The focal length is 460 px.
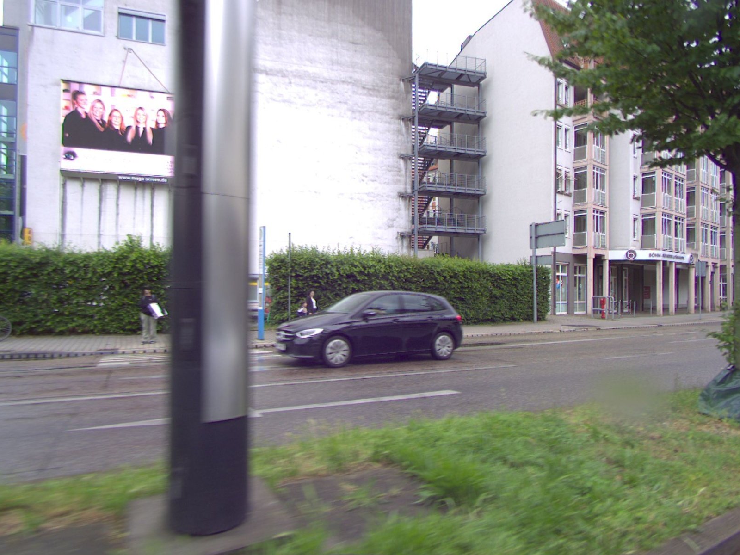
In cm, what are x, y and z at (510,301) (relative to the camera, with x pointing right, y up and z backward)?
(687, -113, -2263)

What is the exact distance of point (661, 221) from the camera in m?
33.5

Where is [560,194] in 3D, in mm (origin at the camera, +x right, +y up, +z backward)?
(12577, 5253, -30772)

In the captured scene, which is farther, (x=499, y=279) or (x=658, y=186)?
(x=658, y=186)

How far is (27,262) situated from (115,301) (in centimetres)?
264

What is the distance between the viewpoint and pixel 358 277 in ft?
59.4

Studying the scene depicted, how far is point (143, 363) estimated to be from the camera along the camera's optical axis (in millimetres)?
12577

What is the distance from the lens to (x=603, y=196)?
105 feet

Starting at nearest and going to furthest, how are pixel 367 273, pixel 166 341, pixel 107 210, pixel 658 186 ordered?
pixel 166 341 → pixel 367 273 → pixel 107 210 → pixel 658 186

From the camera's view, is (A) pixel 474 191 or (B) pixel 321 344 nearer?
(B) pixel 321 344

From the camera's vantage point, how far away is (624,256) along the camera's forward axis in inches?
1249

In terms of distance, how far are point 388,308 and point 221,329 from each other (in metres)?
8.22

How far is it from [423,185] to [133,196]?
19.8m

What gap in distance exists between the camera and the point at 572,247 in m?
31.3

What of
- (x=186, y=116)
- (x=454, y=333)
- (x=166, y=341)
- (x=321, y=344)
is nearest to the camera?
(x=186, y=116)

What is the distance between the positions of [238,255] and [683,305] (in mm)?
41267

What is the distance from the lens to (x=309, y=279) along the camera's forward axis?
16.9 metres

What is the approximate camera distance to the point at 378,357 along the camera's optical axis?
1018 centimetres

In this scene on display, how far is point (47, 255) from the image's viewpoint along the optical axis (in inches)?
523

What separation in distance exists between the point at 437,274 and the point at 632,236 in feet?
65.4

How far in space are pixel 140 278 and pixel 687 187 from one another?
1578 inches

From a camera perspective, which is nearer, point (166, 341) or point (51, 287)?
point (166, 341)

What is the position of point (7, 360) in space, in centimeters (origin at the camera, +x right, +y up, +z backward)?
(-760, -167, -920)
